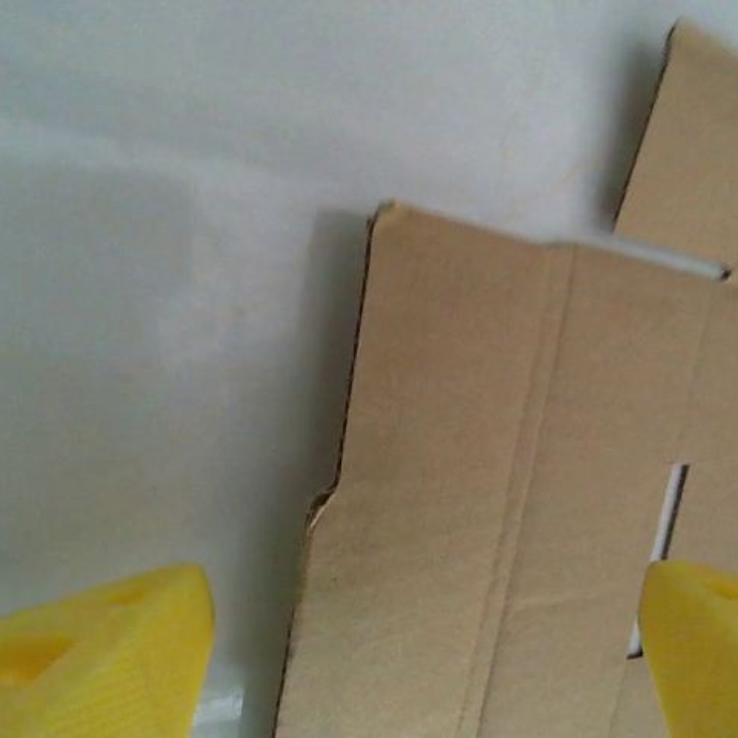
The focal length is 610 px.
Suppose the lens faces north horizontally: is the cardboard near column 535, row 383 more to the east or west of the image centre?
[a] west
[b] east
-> b
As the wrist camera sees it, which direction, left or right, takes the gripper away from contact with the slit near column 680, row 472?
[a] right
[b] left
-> b
